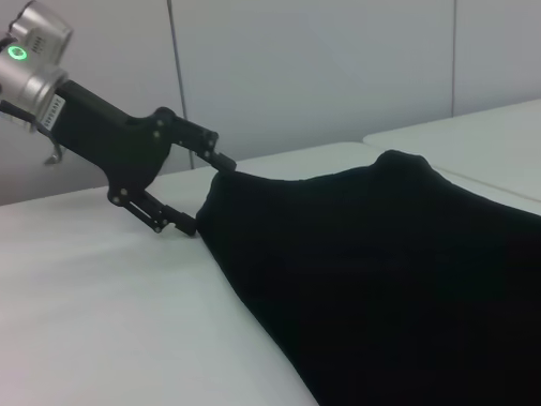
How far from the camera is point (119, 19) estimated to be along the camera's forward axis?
2.525ft

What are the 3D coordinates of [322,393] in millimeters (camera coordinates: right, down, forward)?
(27, 100, 337)

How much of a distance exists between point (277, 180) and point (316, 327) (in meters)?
0.29

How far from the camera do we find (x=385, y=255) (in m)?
0.49

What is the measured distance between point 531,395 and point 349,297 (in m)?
0.14

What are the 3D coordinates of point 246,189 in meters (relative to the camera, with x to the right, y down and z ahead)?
(-0.023, -0.014, 0.637)

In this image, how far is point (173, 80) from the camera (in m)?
0.81

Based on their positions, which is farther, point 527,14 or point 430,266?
point 527,14

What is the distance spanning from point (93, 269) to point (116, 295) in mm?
58

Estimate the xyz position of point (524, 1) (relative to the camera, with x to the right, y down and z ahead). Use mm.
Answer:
(374, -296, 952)

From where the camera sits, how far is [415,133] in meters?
0.87

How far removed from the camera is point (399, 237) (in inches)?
20.60

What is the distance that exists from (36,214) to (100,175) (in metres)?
0.14

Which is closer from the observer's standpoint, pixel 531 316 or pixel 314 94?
pixel 531 316

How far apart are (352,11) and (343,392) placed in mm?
638

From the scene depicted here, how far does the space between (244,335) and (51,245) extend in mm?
261

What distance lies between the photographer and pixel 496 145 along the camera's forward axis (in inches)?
30.82

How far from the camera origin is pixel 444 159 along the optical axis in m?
0.75

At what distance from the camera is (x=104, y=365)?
0.39 meters

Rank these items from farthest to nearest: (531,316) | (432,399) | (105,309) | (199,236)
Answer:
1. (199,236)
2. (105,309)
3. (531,316)
4. (432,399)

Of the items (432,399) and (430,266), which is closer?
(432,399)

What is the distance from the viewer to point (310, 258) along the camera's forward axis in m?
0.49

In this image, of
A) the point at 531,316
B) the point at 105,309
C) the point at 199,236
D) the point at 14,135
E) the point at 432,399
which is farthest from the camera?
the point at 14,135
